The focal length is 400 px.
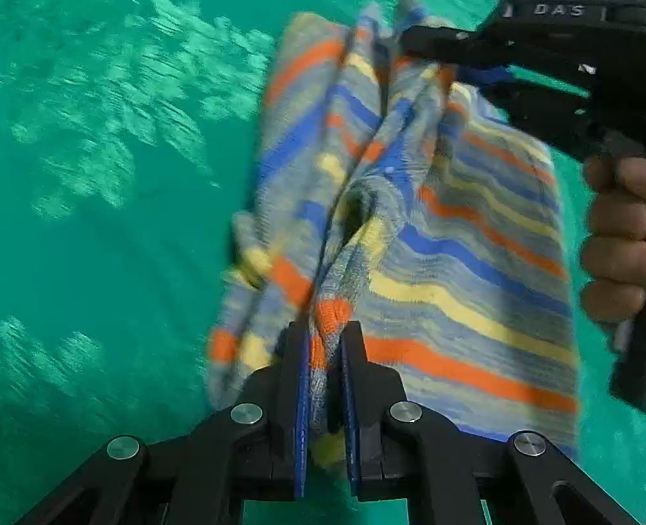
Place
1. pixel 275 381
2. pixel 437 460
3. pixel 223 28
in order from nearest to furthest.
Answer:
1. pixel 437 460
2. pixel 275 381
3. pixel 223 28

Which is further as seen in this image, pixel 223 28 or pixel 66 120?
pixel 223 28

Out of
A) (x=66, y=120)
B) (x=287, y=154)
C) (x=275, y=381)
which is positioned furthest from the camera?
(x=287, y=154)

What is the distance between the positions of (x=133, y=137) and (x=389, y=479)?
0.452 feet

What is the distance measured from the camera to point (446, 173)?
0.20 meters

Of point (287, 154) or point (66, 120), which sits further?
point (287, 154)

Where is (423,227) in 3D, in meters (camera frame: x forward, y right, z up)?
(0.177, 0.045, 0.015)

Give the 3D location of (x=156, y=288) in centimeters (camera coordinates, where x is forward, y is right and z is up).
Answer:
(12.2, -5.3, -0.9)

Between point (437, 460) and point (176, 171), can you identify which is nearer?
point (437, 460)

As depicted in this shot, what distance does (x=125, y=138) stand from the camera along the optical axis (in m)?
0.13

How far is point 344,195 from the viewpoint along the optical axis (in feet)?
0.48

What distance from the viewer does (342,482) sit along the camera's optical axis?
0.407 ft

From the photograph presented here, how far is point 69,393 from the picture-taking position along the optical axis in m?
0.10

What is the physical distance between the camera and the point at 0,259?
0.309 feet

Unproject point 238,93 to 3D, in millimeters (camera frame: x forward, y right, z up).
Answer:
(171, -39, 77)

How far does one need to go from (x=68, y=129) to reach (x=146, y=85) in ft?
0.14

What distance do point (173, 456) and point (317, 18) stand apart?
0.23 m

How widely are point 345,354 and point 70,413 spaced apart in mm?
81

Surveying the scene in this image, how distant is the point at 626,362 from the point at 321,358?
0.12 m

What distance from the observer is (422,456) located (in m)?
0.07

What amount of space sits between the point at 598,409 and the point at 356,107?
0.929ft

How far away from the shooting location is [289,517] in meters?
0.11

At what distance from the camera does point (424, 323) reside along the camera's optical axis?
0.496ft
